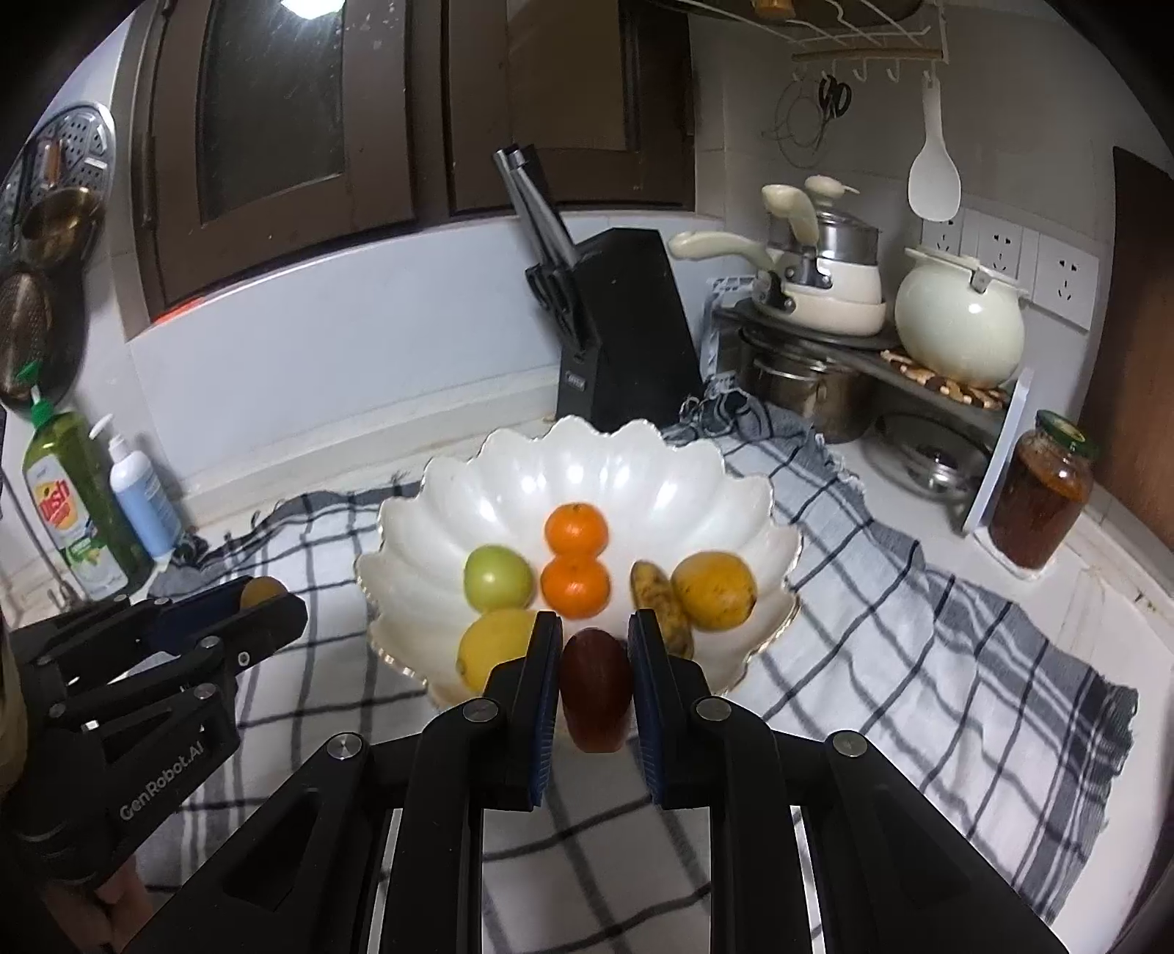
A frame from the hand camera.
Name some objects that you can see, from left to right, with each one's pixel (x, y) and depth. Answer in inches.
green apple: [496, 577]; 11.0 in
yellow lemon: [498, 636]; 8.7 in
black knife block: [638, 359]; 18.0 in
white scalloped bowl: [662, 504]; 14.7 in

